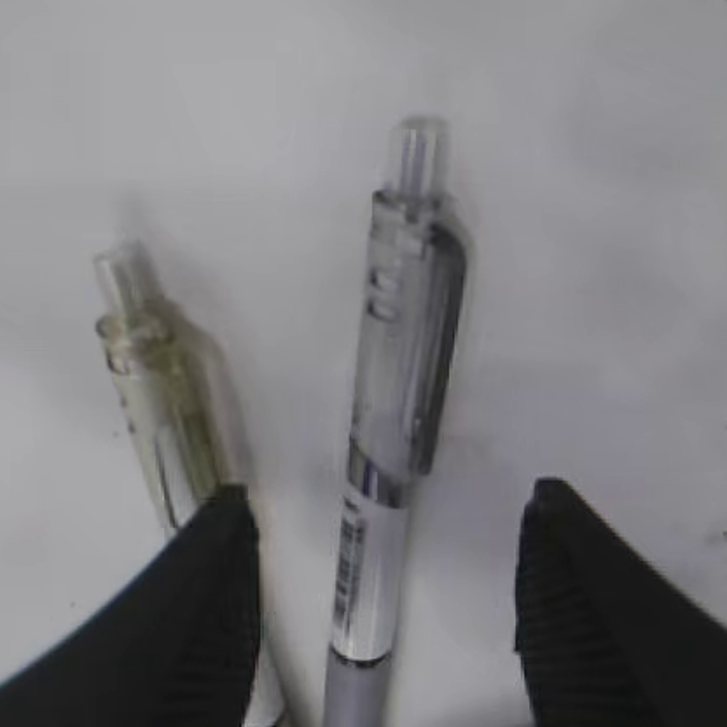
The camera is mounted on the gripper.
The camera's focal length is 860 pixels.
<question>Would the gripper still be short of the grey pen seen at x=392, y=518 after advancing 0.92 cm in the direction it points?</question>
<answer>Yes</answer>
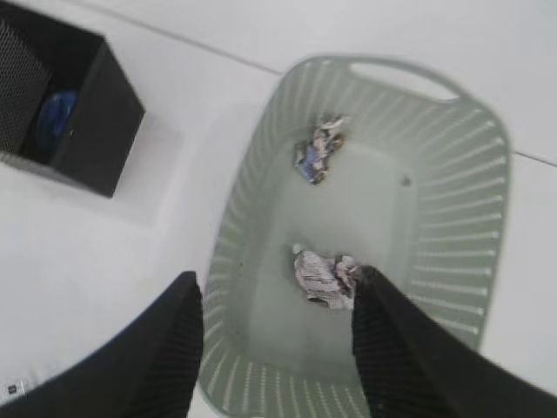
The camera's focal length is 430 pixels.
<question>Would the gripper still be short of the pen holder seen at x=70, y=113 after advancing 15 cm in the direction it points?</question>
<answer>No</answer>
